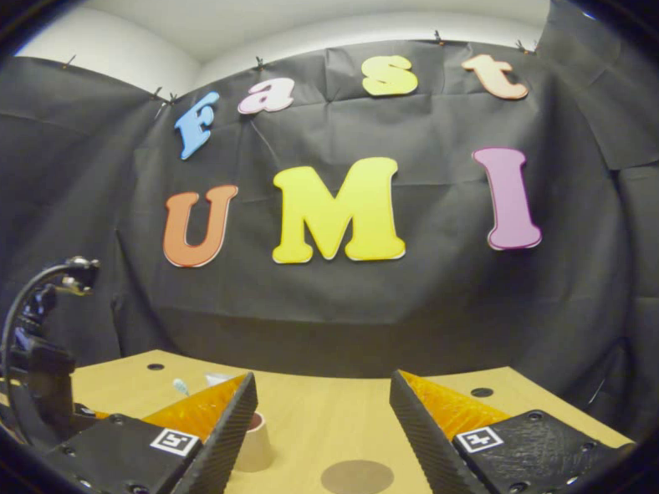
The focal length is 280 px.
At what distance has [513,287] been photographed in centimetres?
54.7

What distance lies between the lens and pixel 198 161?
938 millimetres

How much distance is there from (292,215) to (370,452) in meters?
0.68

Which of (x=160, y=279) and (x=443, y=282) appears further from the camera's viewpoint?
(x=160, y=279)

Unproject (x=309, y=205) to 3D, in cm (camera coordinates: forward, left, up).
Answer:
(75.0, 5.5, 13.5)

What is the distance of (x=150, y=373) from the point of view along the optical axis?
1.757 ft

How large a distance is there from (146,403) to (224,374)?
262 mm

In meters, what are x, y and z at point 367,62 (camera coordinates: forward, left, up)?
(0.882, -0.168, 0.907)

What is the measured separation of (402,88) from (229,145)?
0.70 meters

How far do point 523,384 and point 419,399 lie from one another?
0.60 meters

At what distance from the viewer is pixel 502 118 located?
2.064 ft

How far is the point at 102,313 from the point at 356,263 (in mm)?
1064

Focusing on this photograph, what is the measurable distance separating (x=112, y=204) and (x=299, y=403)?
1230mm

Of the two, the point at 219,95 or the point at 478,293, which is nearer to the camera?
the point at 478,293

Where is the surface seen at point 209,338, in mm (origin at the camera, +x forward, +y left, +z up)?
(697, 358, -308)

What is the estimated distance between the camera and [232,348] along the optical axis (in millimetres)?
680

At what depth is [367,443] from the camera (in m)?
0.33

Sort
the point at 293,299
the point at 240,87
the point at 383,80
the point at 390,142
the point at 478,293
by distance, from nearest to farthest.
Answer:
the point at 478,293 < the point at 293,299 < the point at 390,142 < the point at 383,80 < the point at 240,87

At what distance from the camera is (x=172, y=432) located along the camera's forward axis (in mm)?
61

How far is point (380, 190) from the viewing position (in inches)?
28.03

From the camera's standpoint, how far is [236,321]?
683mm

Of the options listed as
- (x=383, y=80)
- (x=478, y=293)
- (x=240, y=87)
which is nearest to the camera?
(x=478, y=293)

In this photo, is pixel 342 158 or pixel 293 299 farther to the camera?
pixel 342 158
